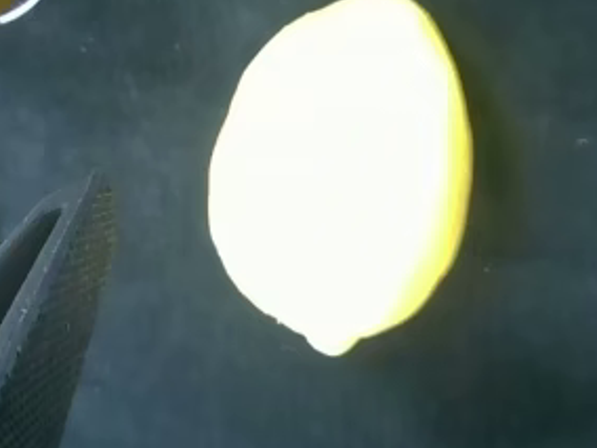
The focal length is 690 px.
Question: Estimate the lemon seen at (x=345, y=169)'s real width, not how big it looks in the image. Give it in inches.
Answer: It's about 2.6 inches across.

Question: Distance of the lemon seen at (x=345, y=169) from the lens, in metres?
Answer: Estimated at 0.155 metres.

